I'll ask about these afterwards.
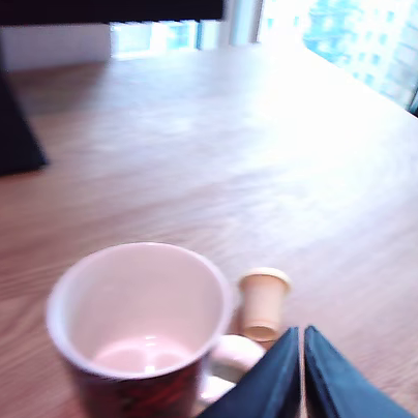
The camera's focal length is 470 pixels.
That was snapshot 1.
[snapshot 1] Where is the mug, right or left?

Left.

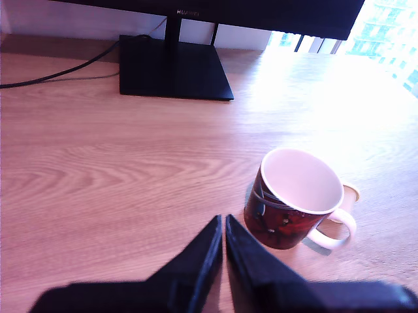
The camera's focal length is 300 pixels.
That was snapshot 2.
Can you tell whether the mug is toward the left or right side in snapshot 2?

Right.

